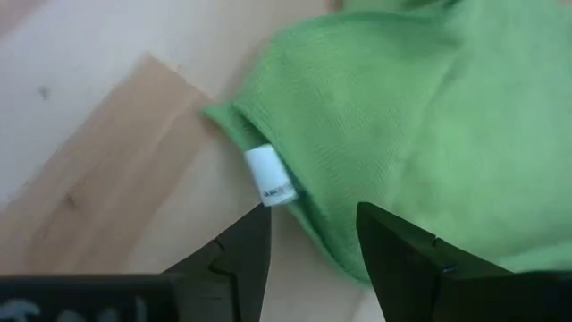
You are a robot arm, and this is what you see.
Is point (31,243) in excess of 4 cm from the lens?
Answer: Yes.
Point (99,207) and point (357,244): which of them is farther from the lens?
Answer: Depth comparison of point (99,207) and point (357,244): the farther is point (357,244).
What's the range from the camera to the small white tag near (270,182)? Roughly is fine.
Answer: The small white tag near (270,182) has a depth from the camera of 11 cm.
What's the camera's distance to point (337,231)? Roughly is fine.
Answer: The camera sees point (337,231) at a depth of 12 cm.
